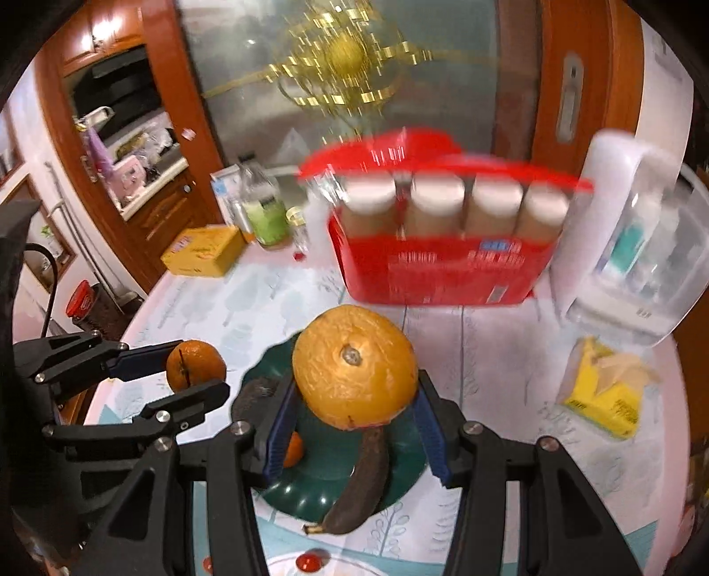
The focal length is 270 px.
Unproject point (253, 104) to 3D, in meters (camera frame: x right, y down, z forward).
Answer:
(-0.193, -0.378, 0.380)

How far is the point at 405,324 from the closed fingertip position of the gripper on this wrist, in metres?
0.255

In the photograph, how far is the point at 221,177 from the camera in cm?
47.8

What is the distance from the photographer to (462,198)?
0.236 m

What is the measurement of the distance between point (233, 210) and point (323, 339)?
480 millimetres

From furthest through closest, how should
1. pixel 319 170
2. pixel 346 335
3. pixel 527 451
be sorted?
pixel 319 170
pixel 346 335
pixel 527 451

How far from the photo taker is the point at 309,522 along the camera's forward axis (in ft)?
0.745

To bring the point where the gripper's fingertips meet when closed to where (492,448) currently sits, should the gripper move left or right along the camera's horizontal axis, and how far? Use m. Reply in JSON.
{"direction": "right", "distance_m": 0.040}

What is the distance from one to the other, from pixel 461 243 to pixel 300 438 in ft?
0.938

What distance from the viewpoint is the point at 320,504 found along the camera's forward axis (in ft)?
0.763

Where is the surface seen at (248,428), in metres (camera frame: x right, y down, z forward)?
(-0.035, 0.041, 0.078)

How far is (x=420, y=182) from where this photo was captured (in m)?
0.244

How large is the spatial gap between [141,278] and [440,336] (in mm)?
1346

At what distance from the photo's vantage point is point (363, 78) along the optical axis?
12.25 inches

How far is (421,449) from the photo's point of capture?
25.0cm

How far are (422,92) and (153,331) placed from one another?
639 mm

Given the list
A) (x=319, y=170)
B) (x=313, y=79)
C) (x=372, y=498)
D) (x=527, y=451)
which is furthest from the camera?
(x=313, y=79)

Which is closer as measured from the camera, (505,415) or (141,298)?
(505,415)

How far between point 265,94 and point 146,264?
107.6 cm

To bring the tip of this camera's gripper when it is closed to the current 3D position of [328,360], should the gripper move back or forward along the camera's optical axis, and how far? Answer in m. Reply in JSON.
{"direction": "back", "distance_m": 0.026}

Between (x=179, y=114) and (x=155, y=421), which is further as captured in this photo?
(x=179, y=114)

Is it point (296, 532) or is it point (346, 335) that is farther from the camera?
point (296, 532)

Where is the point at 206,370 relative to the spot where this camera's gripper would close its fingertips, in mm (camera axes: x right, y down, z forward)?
(-88, 2, 9)

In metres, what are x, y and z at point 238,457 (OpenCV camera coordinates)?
(-0.034, 0.045, 0.065)

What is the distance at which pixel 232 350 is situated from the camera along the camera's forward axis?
0.380 m

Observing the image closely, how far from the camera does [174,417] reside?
0.096 metres

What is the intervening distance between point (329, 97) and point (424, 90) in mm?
155
